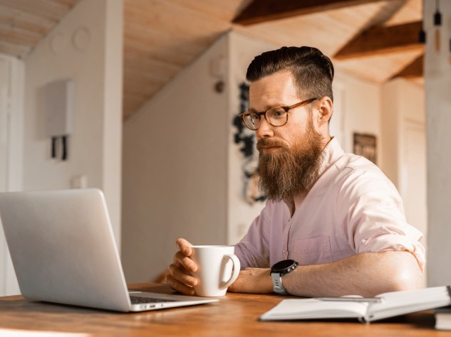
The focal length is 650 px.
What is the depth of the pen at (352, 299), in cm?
115.6
